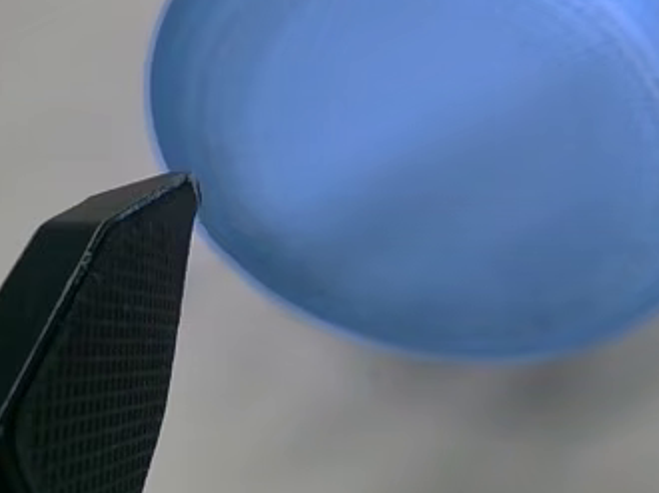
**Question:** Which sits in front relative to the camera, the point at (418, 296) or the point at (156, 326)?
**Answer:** the point at (156, 326)

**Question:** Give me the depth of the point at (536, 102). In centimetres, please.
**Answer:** 28.5 cm

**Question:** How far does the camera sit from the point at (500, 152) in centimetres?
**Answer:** 27.2 cm

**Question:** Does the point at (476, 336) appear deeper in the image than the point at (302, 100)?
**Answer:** nope

